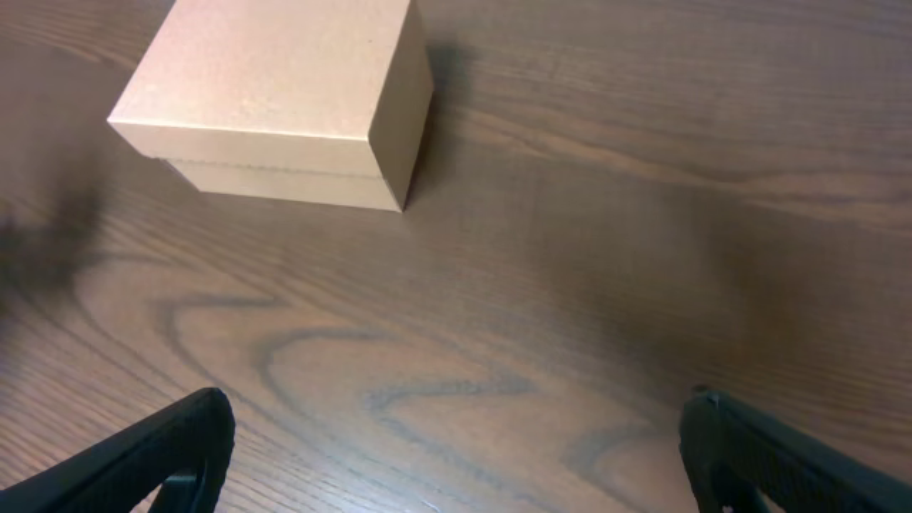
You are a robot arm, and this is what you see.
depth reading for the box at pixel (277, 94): 30.6 centimetres.
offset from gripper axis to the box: Left: 11.8 centimetres, up: 4.1 centimetres.
